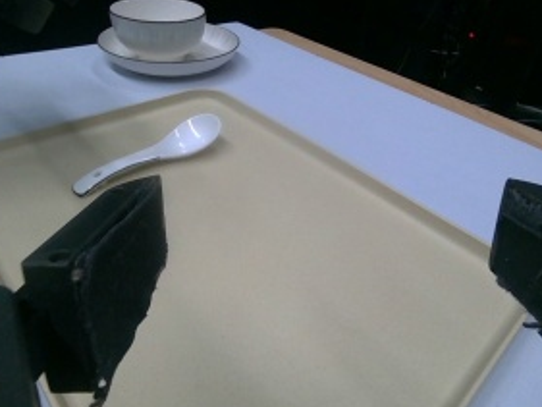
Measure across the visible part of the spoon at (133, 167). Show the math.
True size ≈ 13.4 cm
Endpoints: (81, 196), (220, 121)
Apparent size = sqrt((220 - 81)^2 + (196 - 121)^2) = 158 px
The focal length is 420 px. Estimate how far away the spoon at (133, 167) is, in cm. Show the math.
Distance from the camera = focal length * true size / apparent size = 420 * 13.4 / 158 = 35.6 cm
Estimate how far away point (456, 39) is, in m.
1.968
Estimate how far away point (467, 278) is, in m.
0.283
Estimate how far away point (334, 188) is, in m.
0.354
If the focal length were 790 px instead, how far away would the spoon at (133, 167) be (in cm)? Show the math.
Distance from the camera = focal length * true size / apparent size = 790 * 13.4 / 158 = 67.0 cm
